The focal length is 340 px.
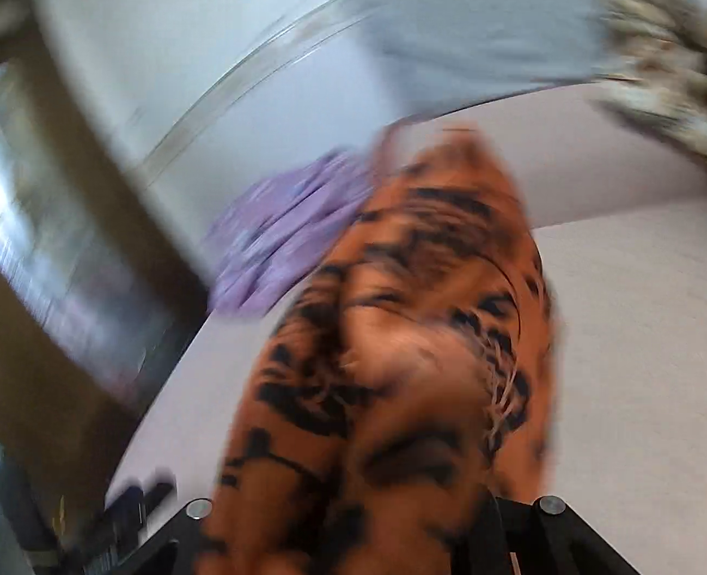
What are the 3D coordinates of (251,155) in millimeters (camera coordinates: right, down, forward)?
(-318, -418, 971)

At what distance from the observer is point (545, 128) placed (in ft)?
1.527

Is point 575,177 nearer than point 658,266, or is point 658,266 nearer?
point 658,266

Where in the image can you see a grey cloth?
(484,40)

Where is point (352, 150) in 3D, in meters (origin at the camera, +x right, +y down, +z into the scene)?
(-0.007, -0.373, 0.872)

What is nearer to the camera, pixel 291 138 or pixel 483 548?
pixel 483 548

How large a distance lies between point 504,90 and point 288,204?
1.829 feet

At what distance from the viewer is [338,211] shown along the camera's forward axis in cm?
70.7

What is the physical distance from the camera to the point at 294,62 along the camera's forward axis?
2.491 ft

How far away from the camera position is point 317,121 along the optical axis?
853 millimetres

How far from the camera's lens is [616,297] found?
339mm

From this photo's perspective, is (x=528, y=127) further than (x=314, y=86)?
No

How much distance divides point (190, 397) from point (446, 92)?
32.14 inches

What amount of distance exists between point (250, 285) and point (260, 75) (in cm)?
60.1

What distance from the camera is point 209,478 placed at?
0.405 metres

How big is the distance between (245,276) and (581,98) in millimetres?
766

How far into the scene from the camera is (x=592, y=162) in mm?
434

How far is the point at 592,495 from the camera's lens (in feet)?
0.610
